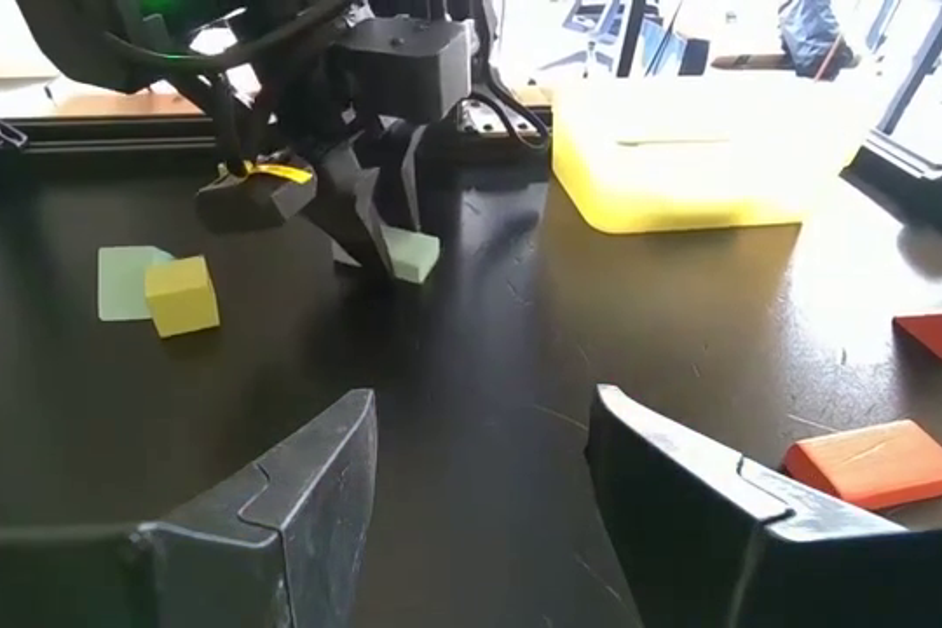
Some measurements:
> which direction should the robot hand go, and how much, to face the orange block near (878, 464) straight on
Right 17.3 cm, down 8.3 cm
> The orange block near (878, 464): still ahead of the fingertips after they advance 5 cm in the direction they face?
Yes
